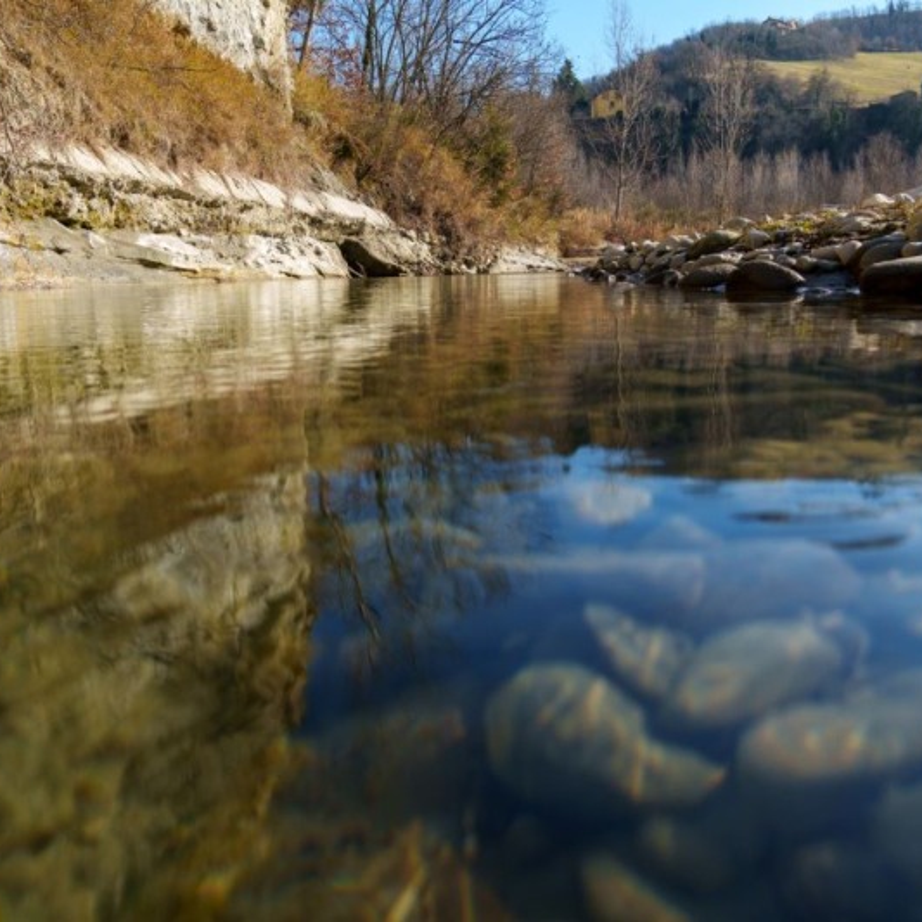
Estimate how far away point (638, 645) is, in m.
0.825
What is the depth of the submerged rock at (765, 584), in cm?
96.8
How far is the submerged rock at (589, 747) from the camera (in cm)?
67.5
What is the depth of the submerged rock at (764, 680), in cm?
77.9
